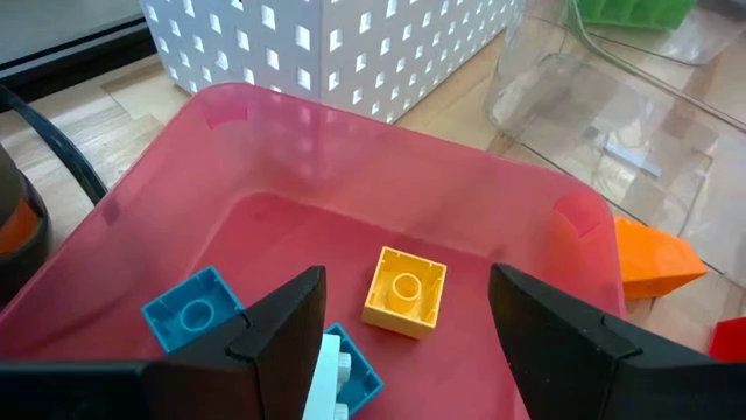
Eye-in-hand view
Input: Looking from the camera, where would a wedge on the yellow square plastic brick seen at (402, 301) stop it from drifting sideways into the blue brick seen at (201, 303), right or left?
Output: Left
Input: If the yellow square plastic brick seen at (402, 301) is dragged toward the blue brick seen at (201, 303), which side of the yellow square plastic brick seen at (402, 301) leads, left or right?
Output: Left
